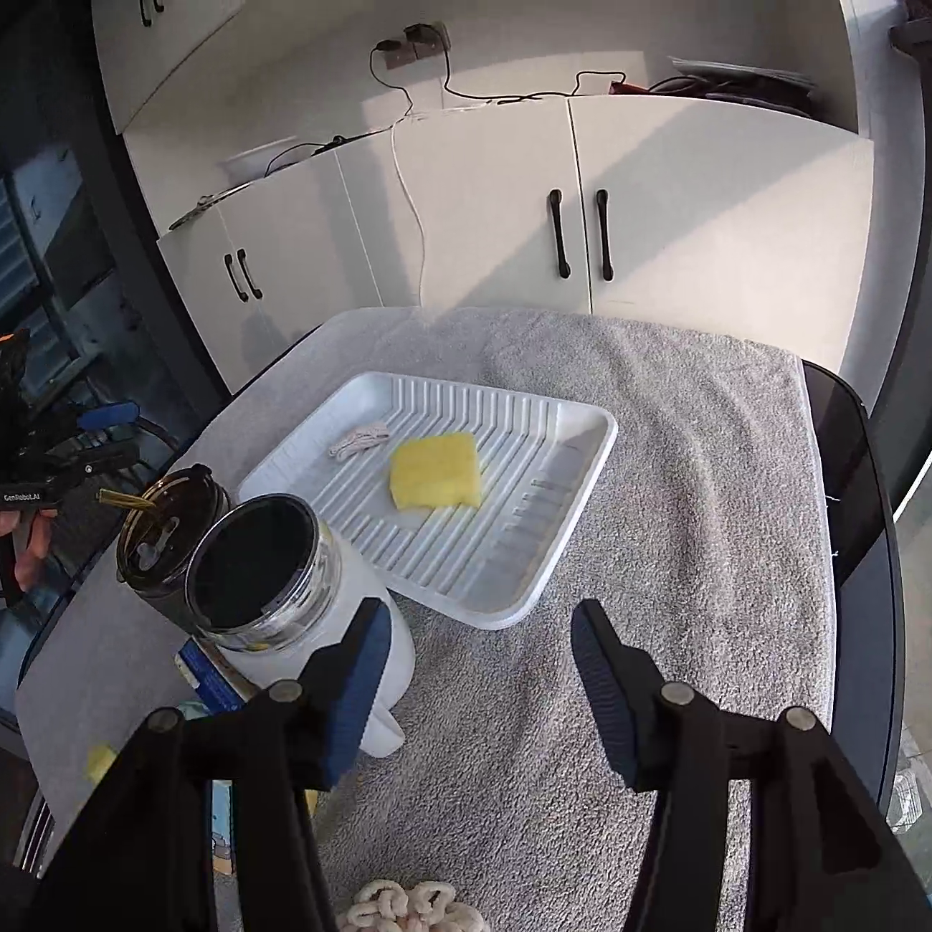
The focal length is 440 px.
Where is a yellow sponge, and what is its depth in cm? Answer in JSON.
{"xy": [436, 473], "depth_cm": 31.7}
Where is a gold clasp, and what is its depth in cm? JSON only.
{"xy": [127, 500], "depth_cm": 18.6}
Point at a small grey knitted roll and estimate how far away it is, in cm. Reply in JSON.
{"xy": [360, 439], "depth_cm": 38.3}
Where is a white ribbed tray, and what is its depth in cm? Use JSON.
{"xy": [478, 551], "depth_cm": 29.5}
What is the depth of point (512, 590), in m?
0.267
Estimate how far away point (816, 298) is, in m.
0.397
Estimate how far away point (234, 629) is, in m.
0.146
